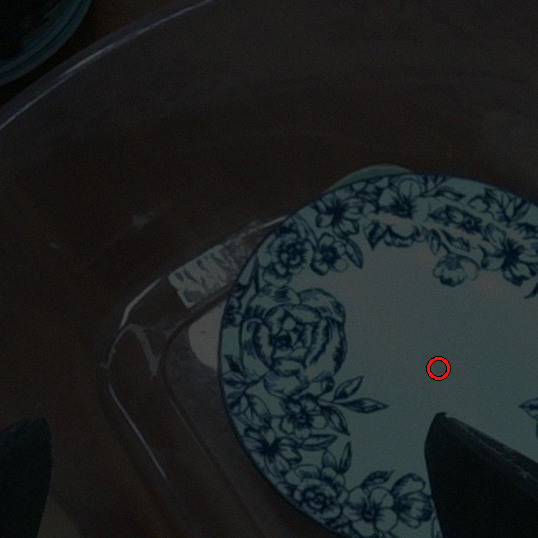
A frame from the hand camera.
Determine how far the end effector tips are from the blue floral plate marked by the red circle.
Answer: 23.2 cm
